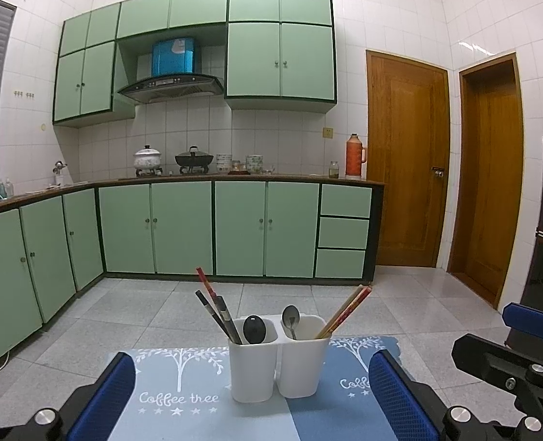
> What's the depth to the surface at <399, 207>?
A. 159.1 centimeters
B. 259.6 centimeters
B. 259.6 centimeters
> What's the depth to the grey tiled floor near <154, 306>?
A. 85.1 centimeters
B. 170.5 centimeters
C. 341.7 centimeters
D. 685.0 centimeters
B. 170.5 centimeters
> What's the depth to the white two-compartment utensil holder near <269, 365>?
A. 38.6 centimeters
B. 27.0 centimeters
A. 38.6 centimeters
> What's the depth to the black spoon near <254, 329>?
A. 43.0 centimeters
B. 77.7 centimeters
A. 43.0 centimeters
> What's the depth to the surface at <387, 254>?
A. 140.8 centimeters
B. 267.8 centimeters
B. 267.8 centimeters
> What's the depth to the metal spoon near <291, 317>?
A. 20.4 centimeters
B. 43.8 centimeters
B. 43.8 centimeters
